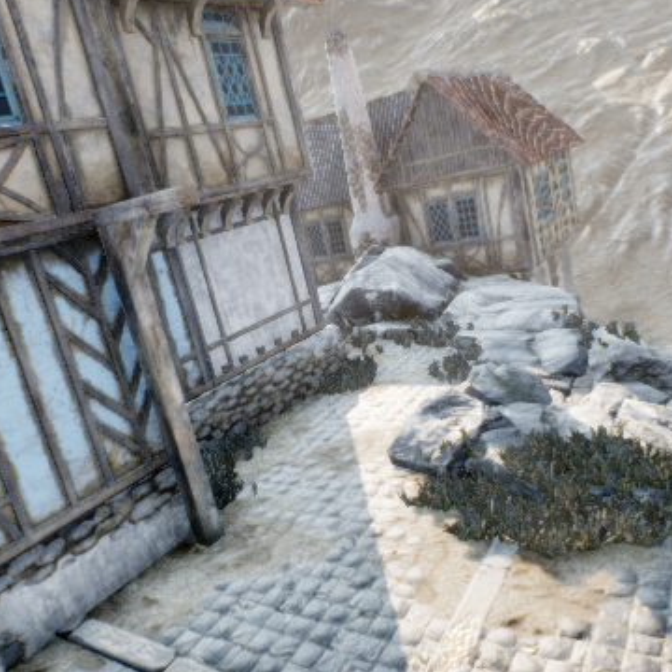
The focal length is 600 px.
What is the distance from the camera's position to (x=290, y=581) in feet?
20.6

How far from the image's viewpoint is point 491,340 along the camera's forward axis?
35.9ft

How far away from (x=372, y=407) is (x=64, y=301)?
5.46 meters

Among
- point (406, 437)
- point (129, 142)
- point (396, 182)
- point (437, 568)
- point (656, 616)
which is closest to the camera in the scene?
point (656, 616)

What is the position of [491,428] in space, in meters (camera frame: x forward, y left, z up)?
(7.61, -1.95, -1.15)

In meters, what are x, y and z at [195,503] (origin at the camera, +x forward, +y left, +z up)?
(7.08, 1.67, -1.96)

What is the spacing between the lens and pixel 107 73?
6.57 meters

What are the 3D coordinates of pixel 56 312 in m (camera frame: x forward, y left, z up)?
(6.32, 3.00, 0.26)

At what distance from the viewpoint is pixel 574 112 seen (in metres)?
56.3

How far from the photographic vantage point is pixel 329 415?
10329mm

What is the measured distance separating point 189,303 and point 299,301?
2.62 meters

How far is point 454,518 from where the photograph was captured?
6.71 metres

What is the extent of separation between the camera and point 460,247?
18192mm

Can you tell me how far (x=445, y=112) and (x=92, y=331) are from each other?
1337 cm

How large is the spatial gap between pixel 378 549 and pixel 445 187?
44.2ft

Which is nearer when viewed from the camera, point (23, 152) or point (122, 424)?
point (23, 152)

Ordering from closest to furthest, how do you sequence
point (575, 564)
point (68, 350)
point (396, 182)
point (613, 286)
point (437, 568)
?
point (575, 564)
point (437, 568)
point (68, 350)
point (396, 182)
point (613, 286)

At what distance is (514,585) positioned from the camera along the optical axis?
5.53m

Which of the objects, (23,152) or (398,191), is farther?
(398,191)

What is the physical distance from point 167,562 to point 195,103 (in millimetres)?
6487

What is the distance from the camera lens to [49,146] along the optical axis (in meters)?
6.06

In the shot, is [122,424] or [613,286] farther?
[613,286]

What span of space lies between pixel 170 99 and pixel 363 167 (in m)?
10.4
